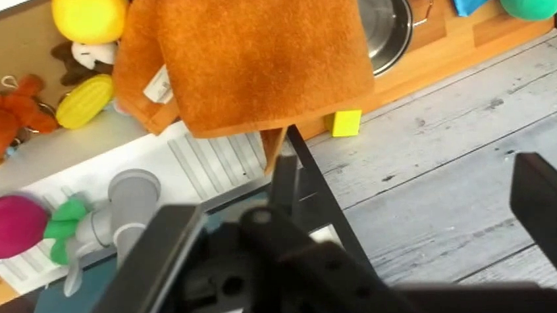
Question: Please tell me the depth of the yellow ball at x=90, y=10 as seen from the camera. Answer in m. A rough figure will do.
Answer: 0.45 meters, roughly.

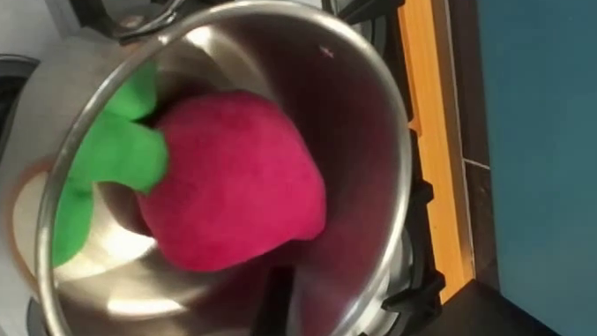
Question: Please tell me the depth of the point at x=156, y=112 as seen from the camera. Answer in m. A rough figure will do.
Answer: 0.24 meters, roughly.

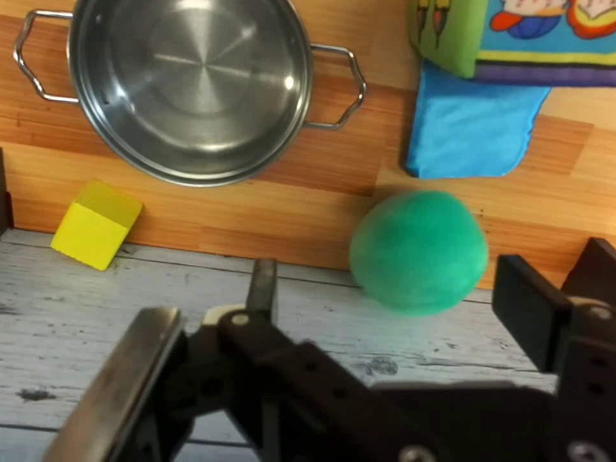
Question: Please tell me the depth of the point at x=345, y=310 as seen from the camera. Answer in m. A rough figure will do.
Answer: 0.25 meters, roughly.

